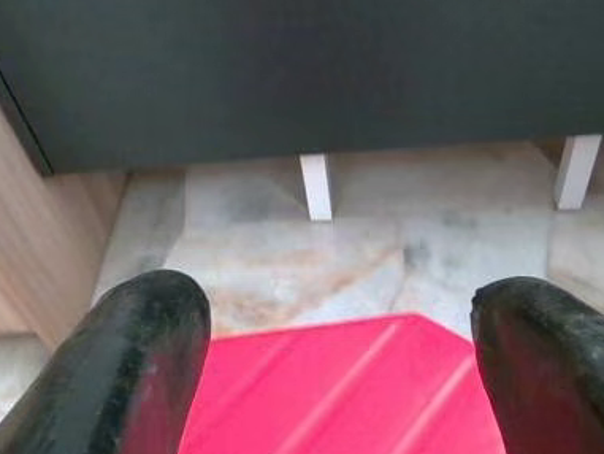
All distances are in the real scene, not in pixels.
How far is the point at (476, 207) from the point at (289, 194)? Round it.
31 centimetres

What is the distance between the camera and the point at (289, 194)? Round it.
108 centimetres

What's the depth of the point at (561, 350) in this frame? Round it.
7 centimetres

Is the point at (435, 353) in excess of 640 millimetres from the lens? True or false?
false

